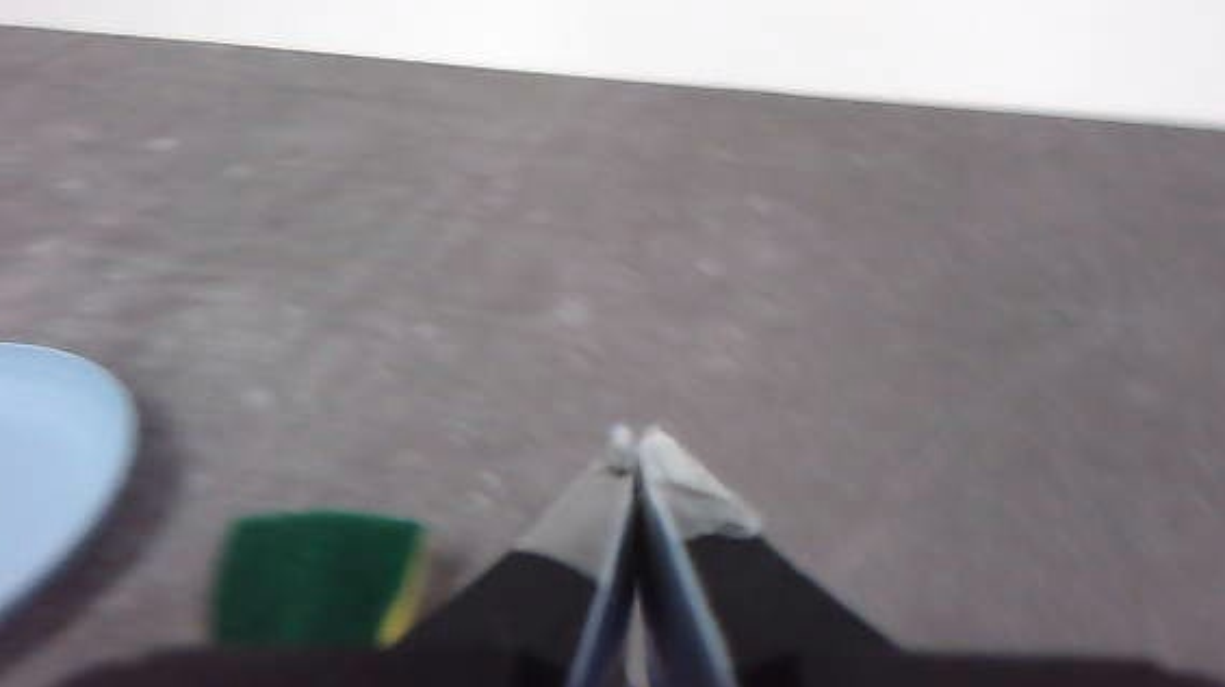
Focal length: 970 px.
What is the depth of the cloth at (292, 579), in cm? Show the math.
True span: about 6.9 cm
Edge pixels: (213, 579), (426, 579)
Apparent span = 426 - 213 = 213 px
Distance from the camera = focal length * true span / apparent span = 970 * 6.9 / 213 = 31.4 cm
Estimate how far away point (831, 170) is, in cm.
65.6
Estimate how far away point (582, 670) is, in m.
0.083
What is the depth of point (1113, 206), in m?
0.607
